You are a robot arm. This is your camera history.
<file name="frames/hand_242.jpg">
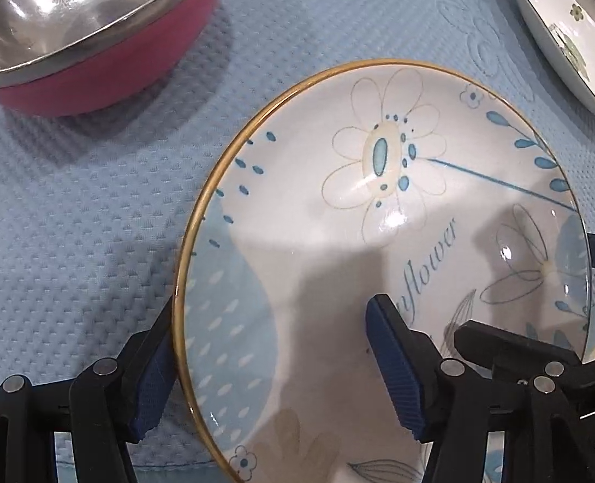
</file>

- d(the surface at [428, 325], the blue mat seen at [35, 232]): 15.6 cm
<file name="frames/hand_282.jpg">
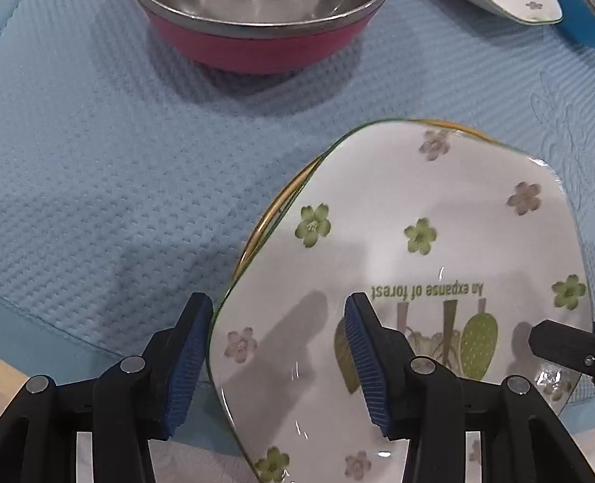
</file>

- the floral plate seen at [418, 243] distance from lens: 12.8 cm
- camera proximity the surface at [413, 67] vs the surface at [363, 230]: The surface at [363, 230]
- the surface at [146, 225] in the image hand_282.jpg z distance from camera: 12.6 cm
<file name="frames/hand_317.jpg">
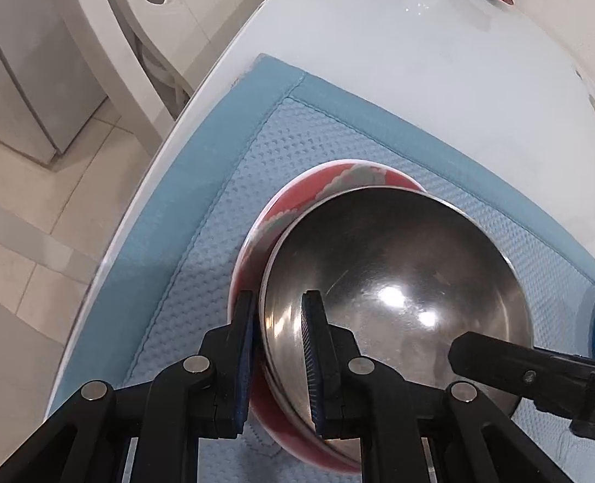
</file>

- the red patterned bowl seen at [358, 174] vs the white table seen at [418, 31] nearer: The red patterned bowl
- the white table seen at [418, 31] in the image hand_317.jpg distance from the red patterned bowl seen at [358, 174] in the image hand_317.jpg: 27.1 cm
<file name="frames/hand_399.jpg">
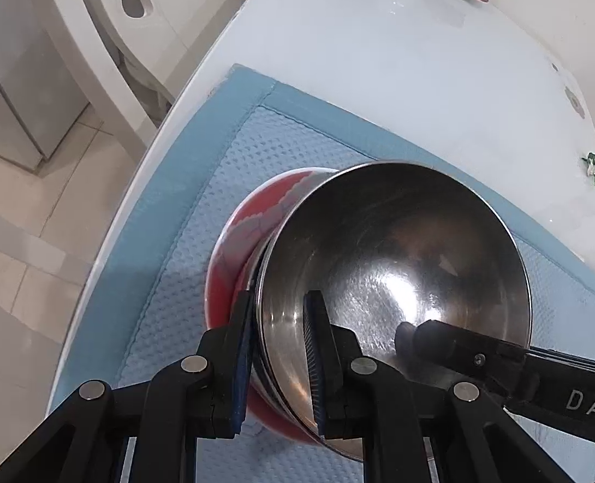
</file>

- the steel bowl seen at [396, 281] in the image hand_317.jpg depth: 14.1 cm
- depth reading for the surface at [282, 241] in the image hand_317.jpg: 11.2 cm
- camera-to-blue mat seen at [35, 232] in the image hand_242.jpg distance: 10.0 cm
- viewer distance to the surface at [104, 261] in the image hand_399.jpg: 17.2 cm
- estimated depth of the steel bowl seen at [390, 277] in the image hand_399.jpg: 15.7 cm
